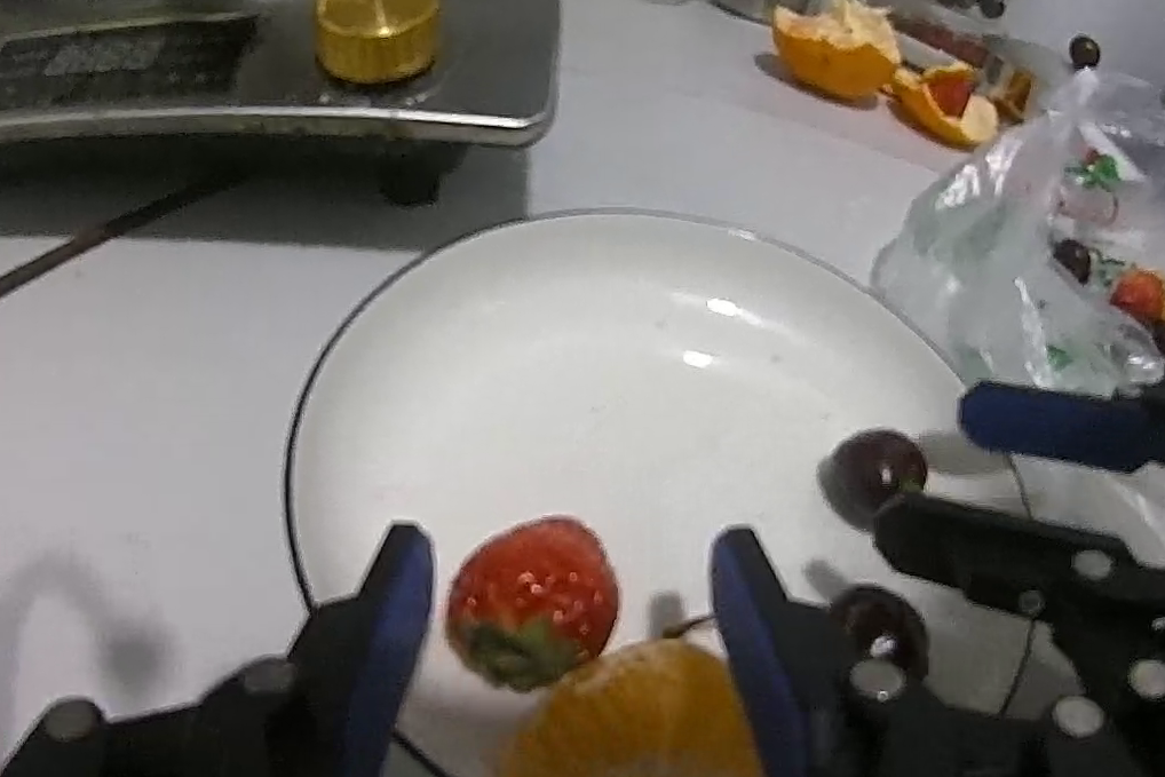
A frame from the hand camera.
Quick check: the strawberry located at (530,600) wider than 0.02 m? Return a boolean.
true
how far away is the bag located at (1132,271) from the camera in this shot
28.7 cm
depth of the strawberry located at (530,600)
12.0 cm
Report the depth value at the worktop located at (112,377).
18.7 cm
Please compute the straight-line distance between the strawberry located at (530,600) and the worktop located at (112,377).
15.7 cm
